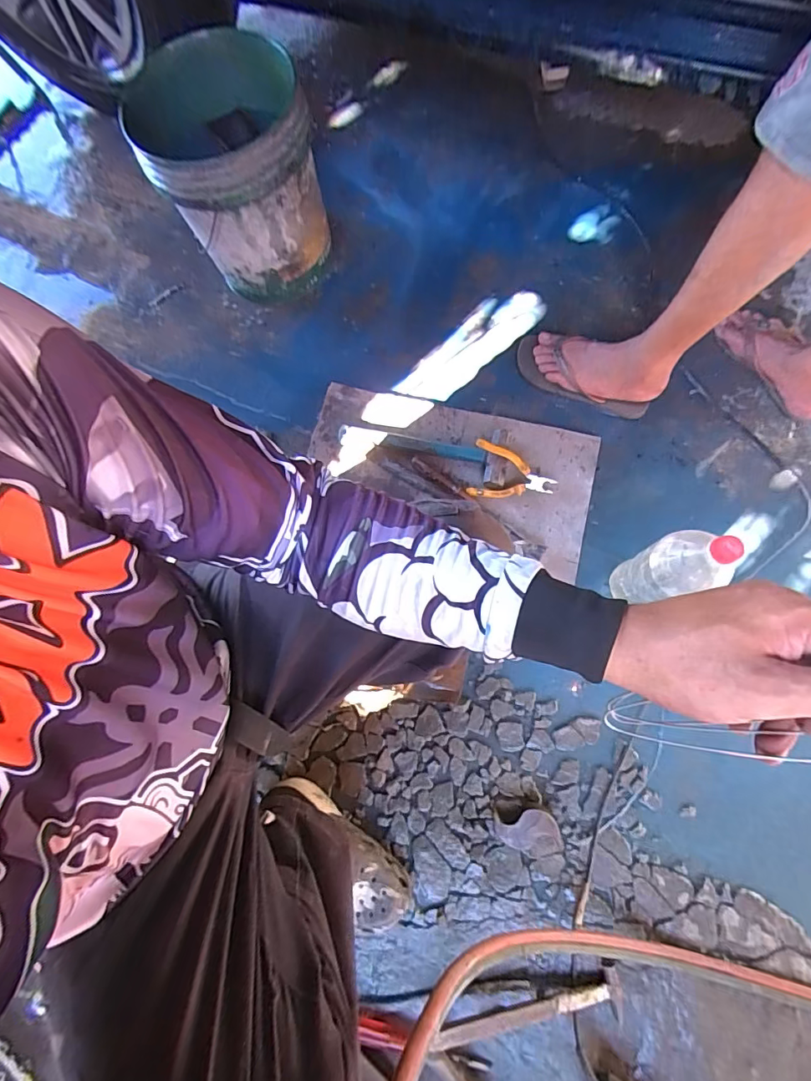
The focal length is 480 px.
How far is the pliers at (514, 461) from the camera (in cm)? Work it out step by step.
Opposite edges: (466, 486), (555, 486)
Physical size across the line of sight ≈ 15.9 cm
Apparent size = 555 − 466 = 89 px
Distance from the camera = focal length × physical size ÷ apparent size = 480 × 15.9 ÷ 89 = 85.8 cm
